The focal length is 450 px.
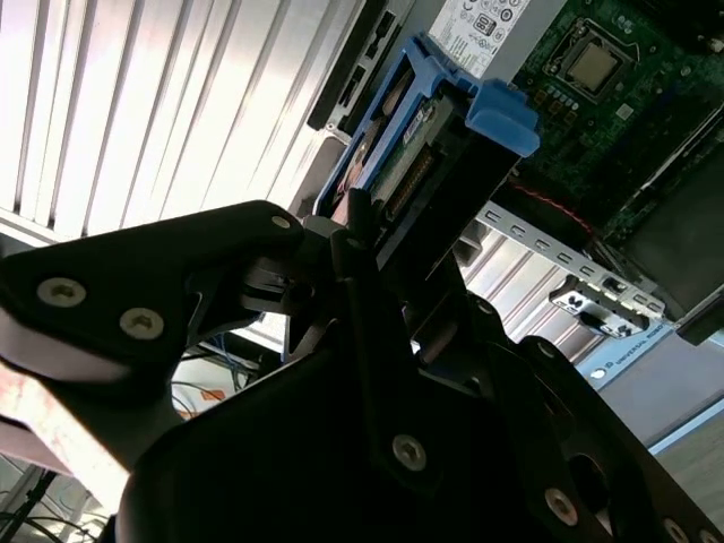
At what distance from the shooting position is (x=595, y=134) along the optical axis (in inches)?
16.97

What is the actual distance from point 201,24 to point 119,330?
1.431 ft

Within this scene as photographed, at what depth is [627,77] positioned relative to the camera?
0.40 m

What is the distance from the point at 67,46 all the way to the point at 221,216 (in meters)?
0.46

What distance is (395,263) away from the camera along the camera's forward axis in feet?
0.44

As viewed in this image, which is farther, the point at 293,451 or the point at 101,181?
the point at 101,181

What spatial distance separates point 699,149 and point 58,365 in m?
0.54

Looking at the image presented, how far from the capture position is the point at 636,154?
40.3 cm

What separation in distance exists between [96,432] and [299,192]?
0.45 meters

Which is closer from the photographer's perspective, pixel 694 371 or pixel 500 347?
pixel 500 347

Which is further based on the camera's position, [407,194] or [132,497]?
[407,194]

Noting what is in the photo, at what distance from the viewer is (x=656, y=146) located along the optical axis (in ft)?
1.27

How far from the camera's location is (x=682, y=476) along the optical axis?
81.00 inches

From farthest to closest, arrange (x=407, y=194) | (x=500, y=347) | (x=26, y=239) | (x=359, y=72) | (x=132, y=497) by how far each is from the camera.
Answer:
(x=26, y=239), (x=359, y=72), (x=407, y=194), (x=500, y=347), (x=132, y=497)

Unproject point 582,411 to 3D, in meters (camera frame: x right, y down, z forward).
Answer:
(0.051, 0.033, 0.103)

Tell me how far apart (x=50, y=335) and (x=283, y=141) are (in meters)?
0.43

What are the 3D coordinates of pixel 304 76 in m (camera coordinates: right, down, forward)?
(-0.055, -0.188, 0.435)

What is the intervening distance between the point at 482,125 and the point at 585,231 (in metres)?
0.26

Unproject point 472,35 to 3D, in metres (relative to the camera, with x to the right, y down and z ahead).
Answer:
(0.067, -0.141, 0.269)

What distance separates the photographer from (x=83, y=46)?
16.95 inches

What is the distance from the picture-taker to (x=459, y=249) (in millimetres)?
489

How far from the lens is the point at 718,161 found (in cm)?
42.2

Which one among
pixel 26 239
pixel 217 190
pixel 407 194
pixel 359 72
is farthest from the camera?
pixel 26 239
